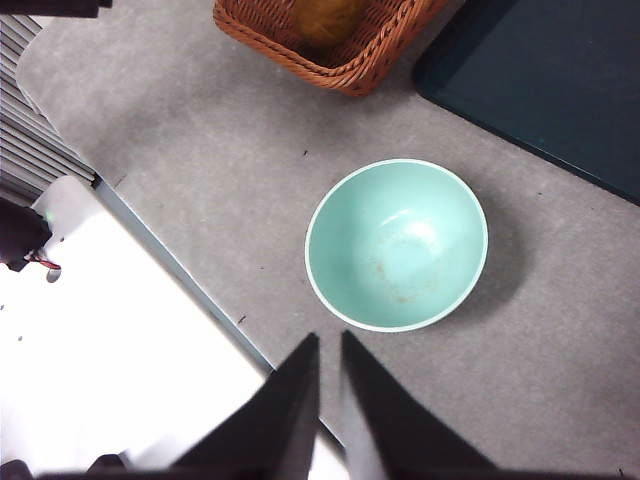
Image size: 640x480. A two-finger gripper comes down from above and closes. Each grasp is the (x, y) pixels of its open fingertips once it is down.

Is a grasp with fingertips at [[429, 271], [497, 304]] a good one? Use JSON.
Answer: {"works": true}

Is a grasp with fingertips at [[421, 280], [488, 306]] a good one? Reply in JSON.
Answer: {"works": true}

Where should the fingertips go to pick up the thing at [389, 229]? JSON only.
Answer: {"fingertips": [[295, 269], [380, 265]]}

